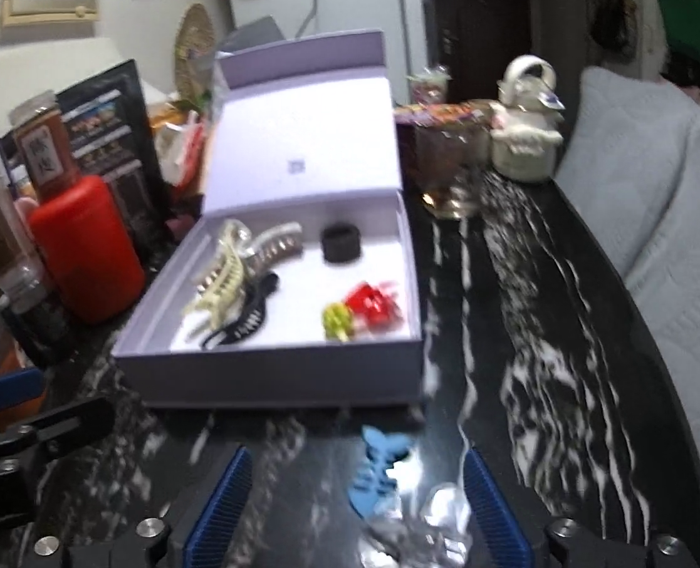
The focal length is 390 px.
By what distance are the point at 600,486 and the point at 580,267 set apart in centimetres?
24.5

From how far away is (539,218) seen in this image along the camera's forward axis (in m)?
0.441

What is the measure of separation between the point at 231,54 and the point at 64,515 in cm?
54.8

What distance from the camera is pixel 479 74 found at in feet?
10.435

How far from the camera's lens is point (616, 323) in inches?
11.13

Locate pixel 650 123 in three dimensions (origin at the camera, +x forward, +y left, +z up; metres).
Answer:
(0.514, -0.549, 0.332)

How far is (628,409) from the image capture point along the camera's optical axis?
212mm

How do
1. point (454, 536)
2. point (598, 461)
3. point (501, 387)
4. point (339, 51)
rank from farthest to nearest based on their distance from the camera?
point (339, 51)
point (501, 387)
point (598, 461)
point (454, 536)

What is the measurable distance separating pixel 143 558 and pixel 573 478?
0.228m

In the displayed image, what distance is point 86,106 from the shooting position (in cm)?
36.3

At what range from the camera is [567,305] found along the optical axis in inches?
12.12

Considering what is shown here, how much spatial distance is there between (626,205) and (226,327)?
0.678m

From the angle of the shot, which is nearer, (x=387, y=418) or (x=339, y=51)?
(x=387, y=418)

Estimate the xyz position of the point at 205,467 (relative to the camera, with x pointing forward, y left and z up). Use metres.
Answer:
(0.223, 0.098, -0.119)

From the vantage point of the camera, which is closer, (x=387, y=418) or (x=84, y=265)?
(x=387, y=418)

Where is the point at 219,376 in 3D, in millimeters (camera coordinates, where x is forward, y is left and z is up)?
(243, 88, -60)

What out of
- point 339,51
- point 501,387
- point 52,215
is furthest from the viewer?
point 339,51

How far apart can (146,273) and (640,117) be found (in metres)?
0.887

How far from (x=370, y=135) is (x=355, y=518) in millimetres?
382

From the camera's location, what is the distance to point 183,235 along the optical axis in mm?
490

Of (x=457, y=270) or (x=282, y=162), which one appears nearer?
(x=457, y=270)

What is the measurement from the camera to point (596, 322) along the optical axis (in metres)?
0.286

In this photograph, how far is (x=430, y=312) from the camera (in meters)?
0.322
